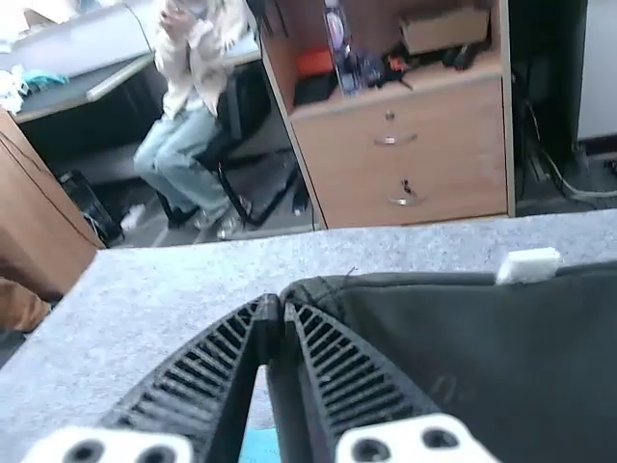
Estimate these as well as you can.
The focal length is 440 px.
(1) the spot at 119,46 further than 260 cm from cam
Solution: Nope
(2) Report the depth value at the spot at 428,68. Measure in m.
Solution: 1.11 m
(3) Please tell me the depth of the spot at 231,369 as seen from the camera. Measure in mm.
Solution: 96 mm
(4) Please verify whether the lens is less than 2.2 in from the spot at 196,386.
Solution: Nope
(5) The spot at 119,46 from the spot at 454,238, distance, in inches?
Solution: 71 in
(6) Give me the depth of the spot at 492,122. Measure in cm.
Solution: 105 cm
